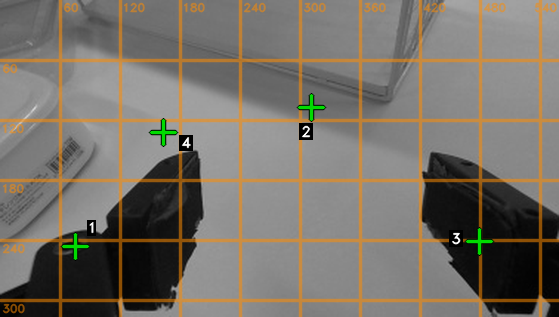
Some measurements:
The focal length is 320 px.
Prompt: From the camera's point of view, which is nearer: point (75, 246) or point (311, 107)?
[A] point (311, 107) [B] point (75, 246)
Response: B

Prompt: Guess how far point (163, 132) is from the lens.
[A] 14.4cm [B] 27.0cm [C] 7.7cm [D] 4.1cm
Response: B

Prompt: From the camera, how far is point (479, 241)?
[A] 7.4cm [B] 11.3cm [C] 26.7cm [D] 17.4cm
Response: A

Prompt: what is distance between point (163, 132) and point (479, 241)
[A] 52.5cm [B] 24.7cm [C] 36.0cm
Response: B

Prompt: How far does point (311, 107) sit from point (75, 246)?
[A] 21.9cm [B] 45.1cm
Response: A

